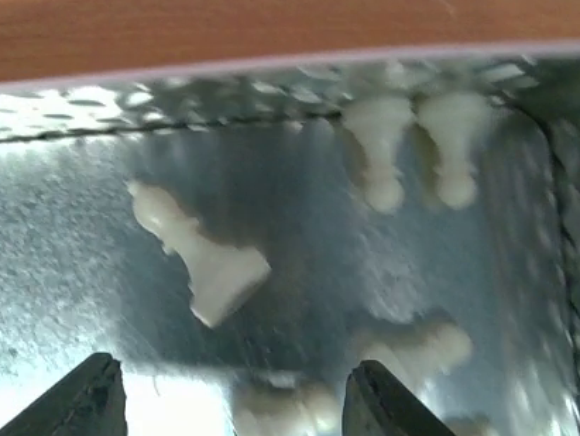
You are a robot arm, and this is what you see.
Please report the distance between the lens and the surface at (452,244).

5.4 inches

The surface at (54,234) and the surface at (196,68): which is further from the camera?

The surface at (54,234)

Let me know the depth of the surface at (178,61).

5.4 inches

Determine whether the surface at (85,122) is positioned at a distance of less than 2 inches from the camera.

No

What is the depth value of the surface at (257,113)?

4.9 inches

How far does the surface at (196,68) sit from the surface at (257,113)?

1.4 inches

